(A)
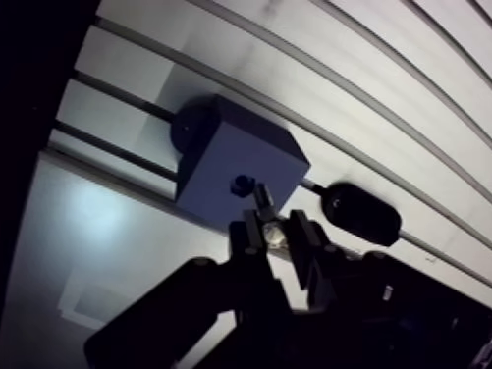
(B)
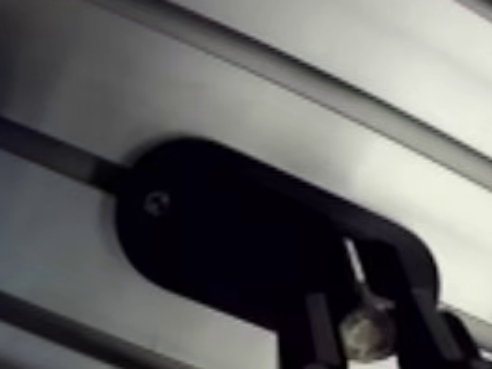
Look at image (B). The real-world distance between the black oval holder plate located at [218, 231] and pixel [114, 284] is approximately thirty-seven millimetres.
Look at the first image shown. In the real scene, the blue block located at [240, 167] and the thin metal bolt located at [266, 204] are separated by eighty-five millimetres, point to point.
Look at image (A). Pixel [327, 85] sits three hundred eighteen millimetres from the camera.
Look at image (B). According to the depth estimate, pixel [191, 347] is two hundred nineteen millimetres from the camera.
